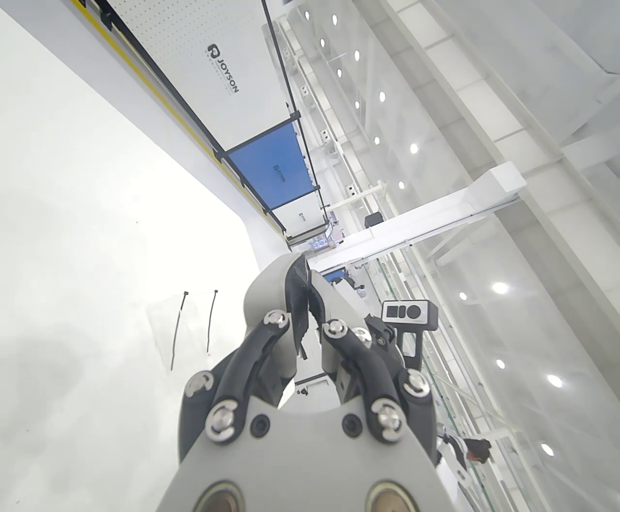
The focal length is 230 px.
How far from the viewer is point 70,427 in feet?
0.555

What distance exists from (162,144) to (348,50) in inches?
192.10

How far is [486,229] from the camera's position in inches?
124.06

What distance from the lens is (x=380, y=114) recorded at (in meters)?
4.246

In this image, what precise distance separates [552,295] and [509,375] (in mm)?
1722

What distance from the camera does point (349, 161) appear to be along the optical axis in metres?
5.081

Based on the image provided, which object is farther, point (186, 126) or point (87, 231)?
point (186, 126)

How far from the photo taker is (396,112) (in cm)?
386.9

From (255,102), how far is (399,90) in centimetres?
299.0

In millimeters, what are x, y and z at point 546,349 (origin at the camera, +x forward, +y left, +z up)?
(2752, -3165, -1024)

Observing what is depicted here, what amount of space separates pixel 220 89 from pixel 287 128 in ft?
2.401

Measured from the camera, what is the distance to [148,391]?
0.248 meters

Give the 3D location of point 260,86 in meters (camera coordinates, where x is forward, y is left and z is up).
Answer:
(1.899, 0.384, 1.607)

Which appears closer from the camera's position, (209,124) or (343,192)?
(209,124)

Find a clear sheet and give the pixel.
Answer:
(162, 311)

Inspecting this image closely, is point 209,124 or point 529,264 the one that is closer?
point 209,124

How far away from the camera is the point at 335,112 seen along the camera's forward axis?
16.700 feet

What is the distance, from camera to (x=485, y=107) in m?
2.528
